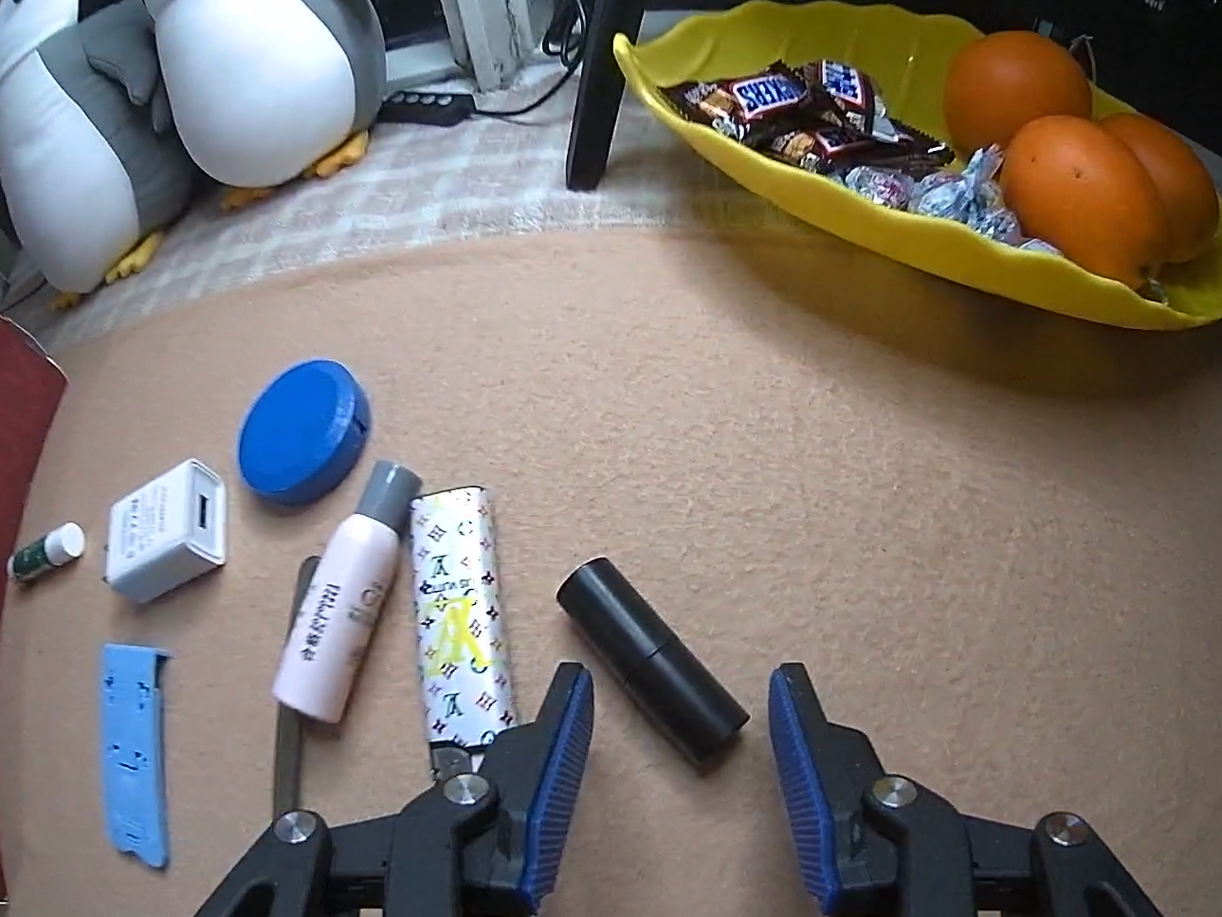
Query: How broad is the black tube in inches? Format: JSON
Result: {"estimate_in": 0.7}
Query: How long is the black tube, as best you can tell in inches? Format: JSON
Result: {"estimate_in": 2.2}
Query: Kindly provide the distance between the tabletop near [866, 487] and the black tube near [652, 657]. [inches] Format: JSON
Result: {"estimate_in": 3.1}
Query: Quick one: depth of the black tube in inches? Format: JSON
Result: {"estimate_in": 5.1}
